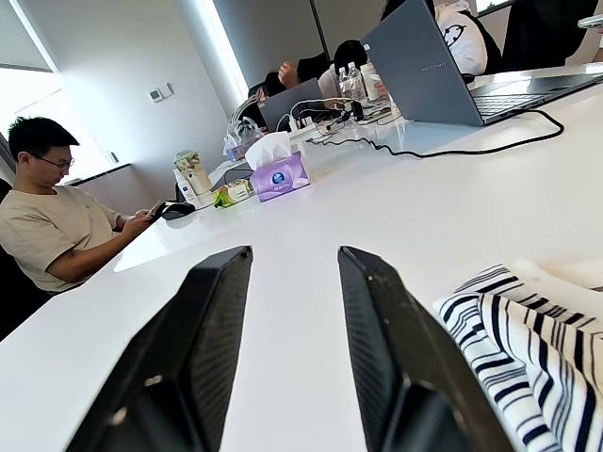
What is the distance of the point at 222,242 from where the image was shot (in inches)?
20.22

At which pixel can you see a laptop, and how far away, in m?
(424, 65), 0.535 m

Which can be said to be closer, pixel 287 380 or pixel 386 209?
pixel 287 380

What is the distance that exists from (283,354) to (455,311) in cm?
12.7

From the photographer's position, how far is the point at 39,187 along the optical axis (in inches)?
39.88

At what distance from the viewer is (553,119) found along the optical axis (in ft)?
1.39

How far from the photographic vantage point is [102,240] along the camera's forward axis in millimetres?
1098

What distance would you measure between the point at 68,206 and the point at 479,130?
1301mm

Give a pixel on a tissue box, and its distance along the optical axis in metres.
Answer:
(279, 174), 0.597 metres

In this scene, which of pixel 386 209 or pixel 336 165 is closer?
pixel 386 209

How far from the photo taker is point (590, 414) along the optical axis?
10.6 cm

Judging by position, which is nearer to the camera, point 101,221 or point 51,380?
point 51,380

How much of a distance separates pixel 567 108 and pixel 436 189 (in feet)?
0.93

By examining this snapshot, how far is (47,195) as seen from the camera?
3.337 feet

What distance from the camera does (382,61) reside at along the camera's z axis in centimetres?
68.2

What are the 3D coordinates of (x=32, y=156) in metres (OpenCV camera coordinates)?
(-0.926, -0.290, 0.966)

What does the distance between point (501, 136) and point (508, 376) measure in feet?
1.41

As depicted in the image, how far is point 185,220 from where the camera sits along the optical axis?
2.557ft

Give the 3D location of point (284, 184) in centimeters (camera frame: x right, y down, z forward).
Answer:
(-4.1, -12.2, 60.4)
